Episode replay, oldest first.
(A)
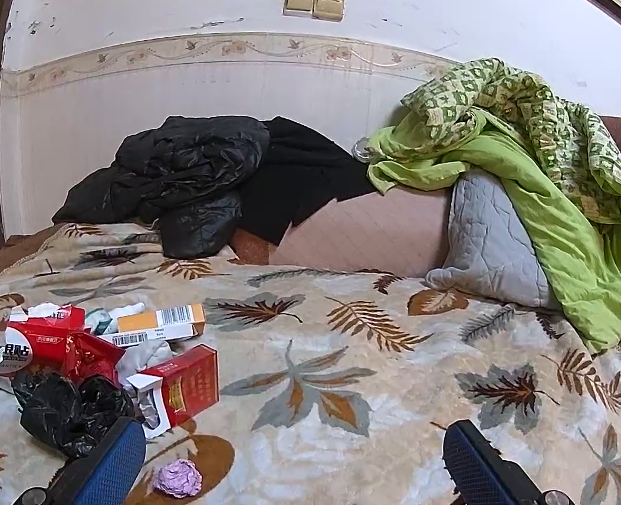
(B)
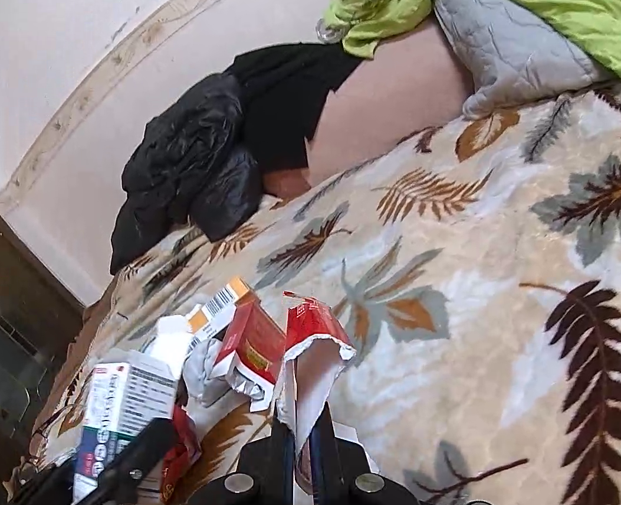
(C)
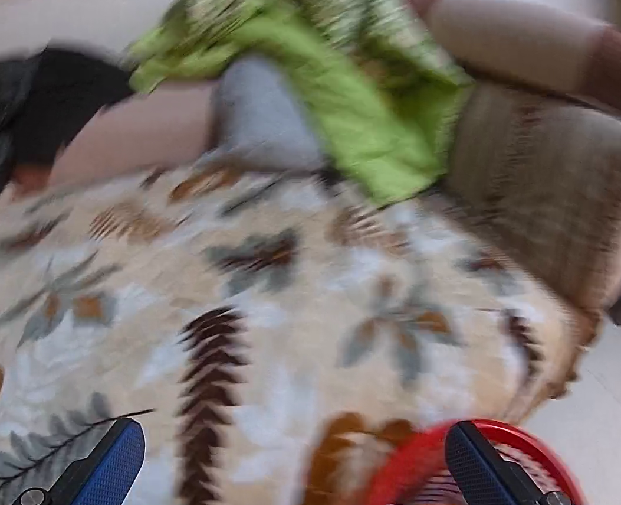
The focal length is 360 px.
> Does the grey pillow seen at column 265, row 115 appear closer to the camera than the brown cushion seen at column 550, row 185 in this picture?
Nope
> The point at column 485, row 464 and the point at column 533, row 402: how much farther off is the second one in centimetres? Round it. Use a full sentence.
Along the optical axis, the point at column 533, row 402 is offset behind the point at column 485, row 464 by 35 cm.
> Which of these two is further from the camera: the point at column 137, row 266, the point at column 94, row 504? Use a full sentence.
Comparing the point at column 137, row 266 with the point at column 94, row 504, the object at greater depth is the point at column 137, row 266.
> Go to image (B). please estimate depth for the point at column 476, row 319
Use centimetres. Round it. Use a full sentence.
From where the picture was taken, the point at column 476, row 319 is about 24 cm away.
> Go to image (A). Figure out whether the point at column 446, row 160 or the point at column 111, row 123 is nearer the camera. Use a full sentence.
When the point at column 111, row 123 and the point at column 446, row 160 are compared by distance to the camera, the closer is the point at column 446, row 160.
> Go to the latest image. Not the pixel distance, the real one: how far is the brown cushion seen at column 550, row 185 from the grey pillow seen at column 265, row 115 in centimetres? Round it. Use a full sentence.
distance from the brown cushion seen at column 550, row 185 to the grey pillow seen at column 265, row 115 is roughly 54 cm
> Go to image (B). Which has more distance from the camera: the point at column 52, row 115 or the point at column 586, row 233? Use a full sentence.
Out of the point at column 586, row 233 and the point at column 52, row 115, the one further from the camera is the point at column 52, row 115.
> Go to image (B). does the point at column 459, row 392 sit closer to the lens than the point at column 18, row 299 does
Yep
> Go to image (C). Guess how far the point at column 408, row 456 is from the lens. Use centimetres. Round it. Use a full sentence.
By my estimate, the point at column 408, row 456 is 22 cm from the camera.
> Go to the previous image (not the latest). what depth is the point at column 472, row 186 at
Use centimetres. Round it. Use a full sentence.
Looking through the camera, the point at column 472, row 186 is about 39 cm away.
